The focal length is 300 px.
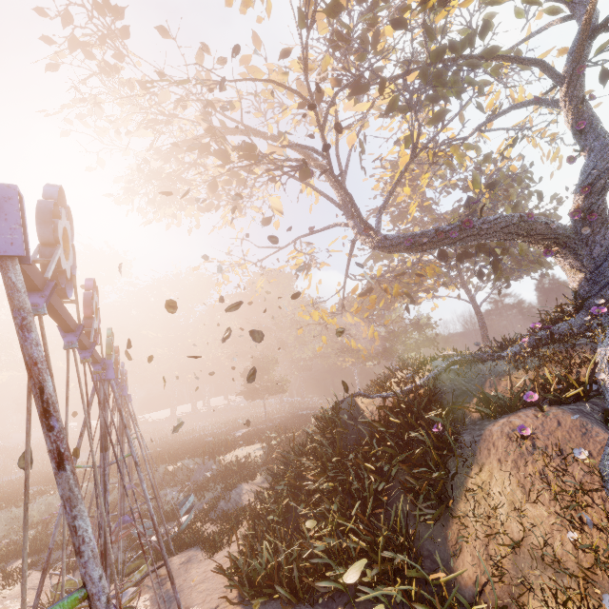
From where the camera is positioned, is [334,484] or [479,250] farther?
[479,250]

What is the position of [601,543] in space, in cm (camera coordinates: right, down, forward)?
(469, 377, 480)

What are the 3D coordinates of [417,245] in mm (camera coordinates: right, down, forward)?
(4834, -2509, 13055)

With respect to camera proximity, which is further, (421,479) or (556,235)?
(556,235)

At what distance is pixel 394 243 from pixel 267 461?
16.0 m

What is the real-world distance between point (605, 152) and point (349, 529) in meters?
15.5

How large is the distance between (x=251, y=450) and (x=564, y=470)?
21053 mm

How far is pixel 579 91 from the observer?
39.9 ft

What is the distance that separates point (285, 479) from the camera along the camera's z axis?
11.4 metres

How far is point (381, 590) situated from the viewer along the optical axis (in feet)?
20.1

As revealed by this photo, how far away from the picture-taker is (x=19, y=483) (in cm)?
2762

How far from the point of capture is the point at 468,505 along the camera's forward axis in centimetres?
675

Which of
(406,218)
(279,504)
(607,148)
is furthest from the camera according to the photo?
(406,218)

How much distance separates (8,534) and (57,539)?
504 cm

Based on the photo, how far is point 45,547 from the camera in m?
13.4

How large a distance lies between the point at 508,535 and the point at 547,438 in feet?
7.38

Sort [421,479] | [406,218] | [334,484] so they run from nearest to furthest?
[421,479]
[334,484]
[406,218]

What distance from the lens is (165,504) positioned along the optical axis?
674 inches

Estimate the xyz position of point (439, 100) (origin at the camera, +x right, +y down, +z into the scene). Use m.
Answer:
(5.39, -8.16, 12.18)

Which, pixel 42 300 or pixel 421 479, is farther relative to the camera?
pixel 421 479

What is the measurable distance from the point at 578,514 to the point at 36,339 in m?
7.62

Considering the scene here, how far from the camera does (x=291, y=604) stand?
7.33 meters

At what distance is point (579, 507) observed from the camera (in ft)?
17.5
